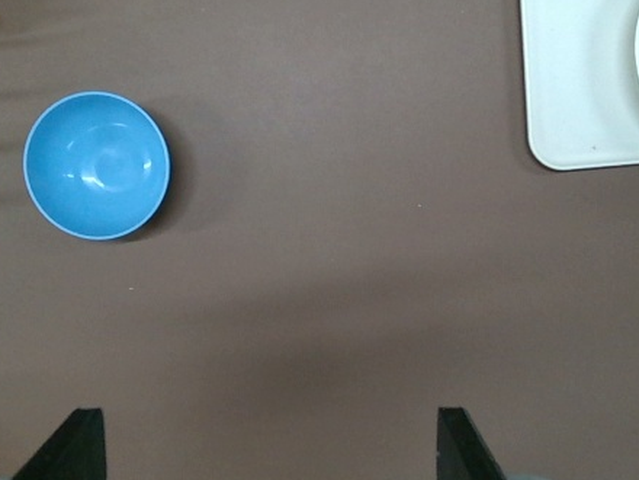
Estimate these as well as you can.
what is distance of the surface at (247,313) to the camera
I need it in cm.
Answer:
57.9 centimetres.
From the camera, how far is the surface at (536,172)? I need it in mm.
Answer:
557 millimetres.
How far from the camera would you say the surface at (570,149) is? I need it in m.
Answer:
0.552 metres.
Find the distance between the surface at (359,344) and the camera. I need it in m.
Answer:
0.581 metres.
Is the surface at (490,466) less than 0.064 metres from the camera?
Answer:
No.
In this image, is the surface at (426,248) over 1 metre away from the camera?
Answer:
No.
